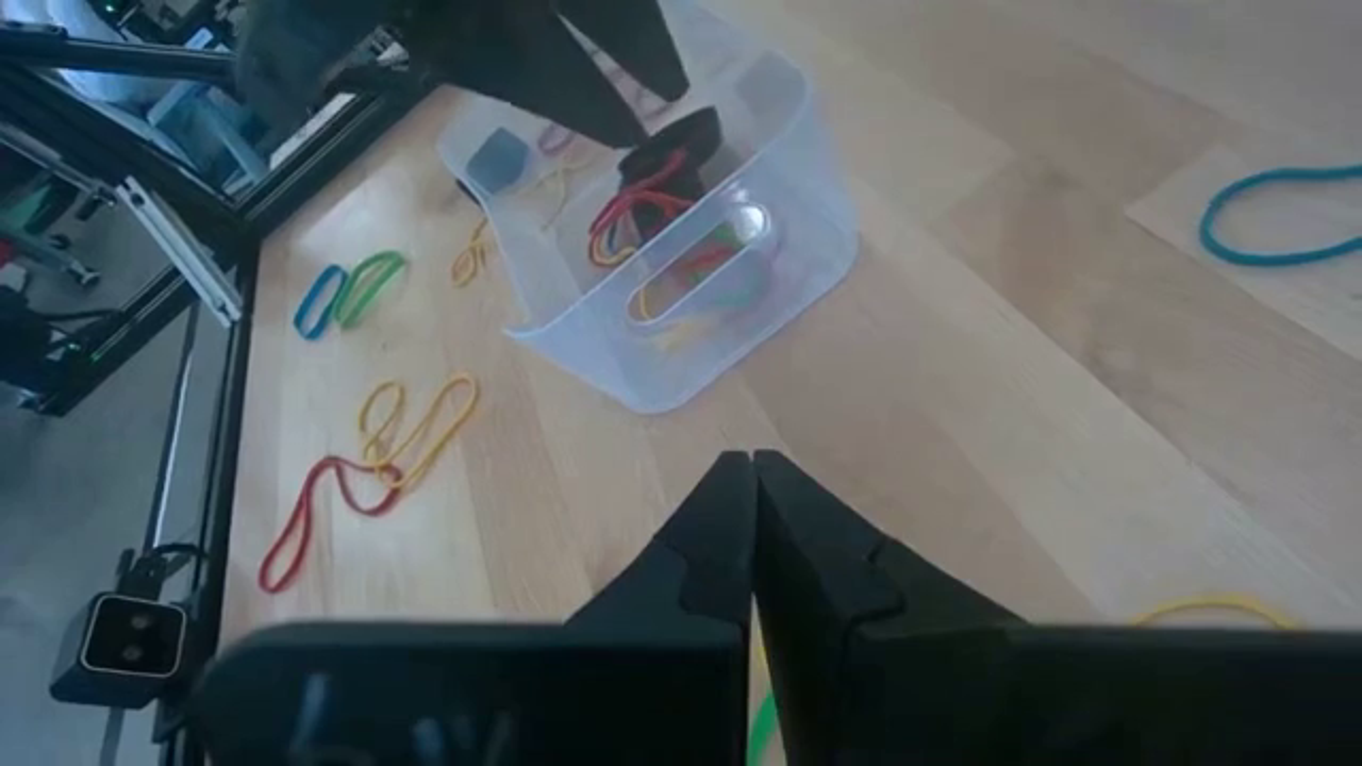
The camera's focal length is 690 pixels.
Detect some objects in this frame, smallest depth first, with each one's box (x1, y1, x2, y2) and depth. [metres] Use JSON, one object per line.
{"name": "yellow rubber band", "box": [1132, 594, 1300, 630], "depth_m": 0.168}
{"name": "green rubber band", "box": [747, 692, 777, 766], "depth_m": 0.210}
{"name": "clear plastic bin", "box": [438, 0, 858, 413], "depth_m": 0.244}
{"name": "black camera", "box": [49, 592, 187, 709], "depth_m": 0.343}
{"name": "yellow rubber band", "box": [358, 372, 479, 489], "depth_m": 0.384}
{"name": "red rubber band", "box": [258, 455, 402, 594], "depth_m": 0.391}
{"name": "yellow rubber band", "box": [449, 215, 494, 287], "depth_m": 0.436}
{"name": "green rubber band", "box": [332, 251, 406, 330], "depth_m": 0.494}

